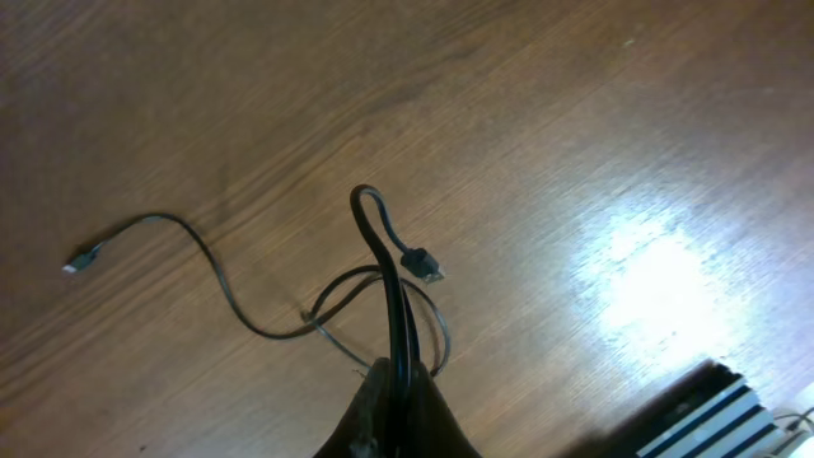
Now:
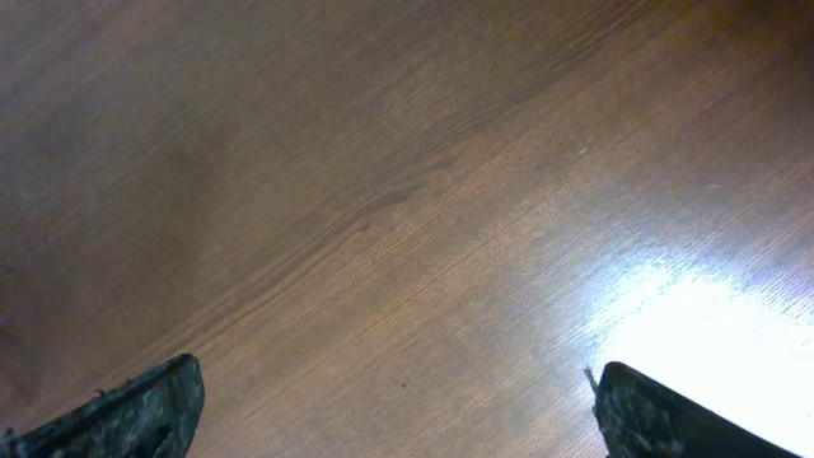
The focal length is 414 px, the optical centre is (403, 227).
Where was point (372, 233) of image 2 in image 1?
[374, 138]
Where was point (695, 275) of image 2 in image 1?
[735, 193]
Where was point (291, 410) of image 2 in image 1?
[281, 344]
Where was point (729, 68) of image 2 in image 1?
out of view
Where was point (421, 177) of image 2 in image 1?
[435, 69]
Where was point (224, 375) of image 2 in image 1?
[198, 307]
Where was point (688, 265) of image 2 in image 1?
[730, 182]
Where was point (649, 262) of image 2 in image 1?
[688, 178]
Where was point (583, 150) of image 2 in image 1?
[629, 42]
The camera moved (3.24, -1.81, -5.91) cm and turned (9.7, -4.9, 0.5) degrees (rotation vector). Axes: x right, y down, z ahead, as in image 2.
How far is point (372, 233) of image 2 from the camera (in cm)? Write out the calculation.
Same point in image 1: (374, 138)
Lens distortion: small
Without the rotation = (374, 138) rotated by (-9.7, 4.9, -0.5) degrees = (409, 210)
Parallax in x = 409 - 372 = 37 px
Pixels from centre = 409 - 403 = 6 px
Depth = (focal length * move right - pixels from centre * move ahead) / parallax = (414 * 3.24 - 6 * (-5.91)) / 37 = (1341.36 - (-35.46)) / 37 = 1376.82 / 37 = 37.2 cm
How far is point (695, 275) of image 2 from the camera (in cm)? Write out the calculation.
Same point in image 1: (735, 193)
Lens distortion: small
Without the rotation = (735, 193) rotated by (-9.7, 4.9, -0.5) degrees = (797, 260)
Parallax in x = 797 - 695 = 102 px
Pixels from centre = 797 - 403 = 394 px
Depth = (focal length * move right - pixels from centre * move ahead) / parallax = (414 * 3.24 - 394 * (-5.91)) / 102 = (1341.36 - (-2328.54)) / 102 = 3669.9 / 102 = 36.0 cm
